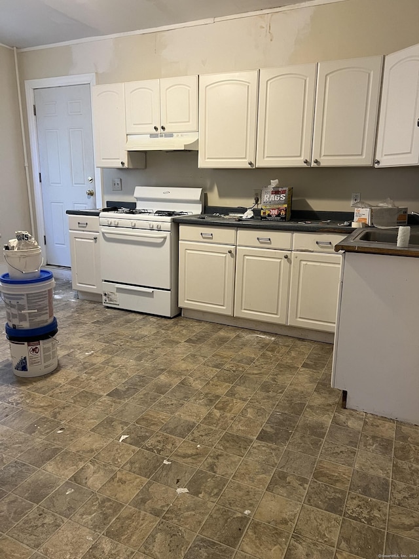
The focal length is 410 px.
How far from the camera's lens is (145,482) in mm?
1661

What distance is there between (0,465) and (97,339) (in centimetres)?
146

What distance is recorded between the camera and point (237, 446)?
1.91 metres

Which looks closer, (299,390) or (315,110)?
(299,390)

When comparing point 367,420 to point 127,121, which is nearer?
point 367,420

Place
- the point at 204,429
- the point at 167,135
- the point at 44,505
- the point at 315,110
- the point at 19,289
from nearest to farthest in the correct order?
the point at 44,505 → the point at 204,429 → the point at 19,289 → the point at 315,110 → the point at 167,135

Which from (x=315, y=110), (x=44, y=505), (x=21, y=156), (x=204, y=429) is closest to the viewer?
(x=44, y=505)

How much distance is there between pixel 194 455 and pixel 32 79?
4.64 metres

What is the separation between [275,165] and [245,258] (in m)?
0.79

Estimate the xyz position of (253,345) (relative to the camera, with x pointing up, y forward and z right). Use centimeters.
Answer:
(-51, 310, 34)

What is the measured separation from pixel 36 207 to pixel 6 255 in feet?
9.23

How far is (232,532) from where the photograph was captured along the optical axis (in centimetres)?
143

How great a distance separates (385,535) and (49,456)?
1391 mm

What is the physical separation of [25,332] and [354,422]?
1938mm

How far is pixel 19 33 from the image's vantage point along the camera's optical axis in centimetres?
416

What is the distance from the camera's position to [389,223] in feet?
9.58

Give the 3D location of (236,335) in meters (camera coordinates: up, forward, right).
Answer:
(-0.45, 3.31, 0.22)

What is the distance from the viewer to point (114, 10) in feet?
11.4

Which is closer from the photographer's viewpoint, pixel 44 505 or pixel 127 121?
pixel 44 505

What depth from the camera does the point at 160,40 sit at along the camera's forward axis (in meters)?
3.86

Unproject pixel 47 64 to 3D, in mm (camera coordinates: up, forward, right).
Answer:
(2407, 4547, -1816)

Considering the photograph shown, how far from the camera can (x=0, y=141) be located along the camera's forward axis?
182 inches

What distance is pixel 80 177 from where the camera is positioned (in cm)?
464
